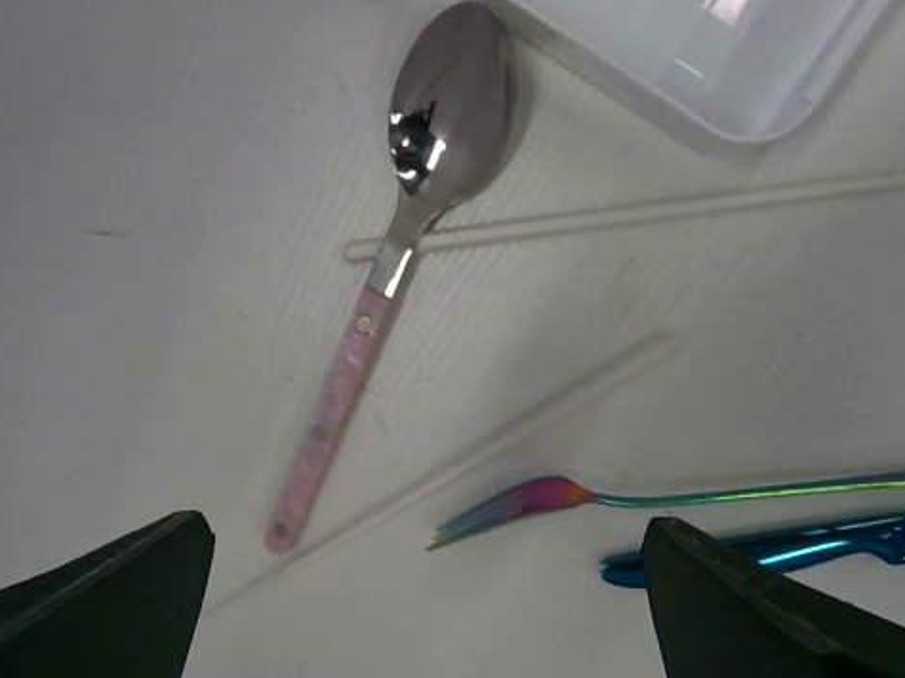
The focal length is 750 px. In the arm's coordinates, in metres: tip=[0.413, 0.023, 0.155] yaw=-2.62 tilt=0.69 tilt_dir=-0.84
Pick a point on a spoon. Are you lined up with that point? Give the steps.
Spoon: pixel (450, 111)
Where the gripper would land, going straight down: (501, 419)
Gap right in the image ≈ -0.015 m
Gap up in the image ≈ 0.103 m
Image right, in the arm's axes = (cos(yaw), sin(yaw)) = (cos(-2.62), sin(-2.62)) = (-0.867, -0.498)
Image up, in the arm's axes = (-sin(yaw), cos(yaw)) = (0.498, -0.867)
Move = gap right × image right + gap up × image up = -0.015 × (-0.867, -0.498) + 0.103 × (0.498, -0.867) = (0.064, -0.082) m
New position = tip + move = (0.413, 0.023) + (0.064, -0.082) = (0.477, -0.059) m
Length of the move = √(0.064² + (-0.082)²) = 0.104 m
Lined up (within 0.02 m)? 0.104 ≥ 0.02, so no
